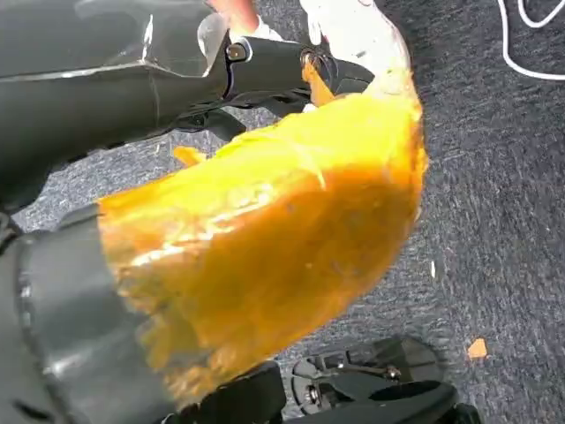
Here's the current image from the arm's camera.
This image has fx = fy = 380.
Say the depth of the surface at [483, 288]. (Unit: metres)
0.573

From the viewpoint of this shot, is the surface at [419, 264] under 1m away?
yes

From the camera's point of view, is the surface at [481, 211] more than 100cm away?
no

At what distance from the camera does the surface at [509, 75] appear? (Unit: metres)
0.636

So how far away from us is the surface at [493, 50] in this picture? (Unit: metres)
0.656

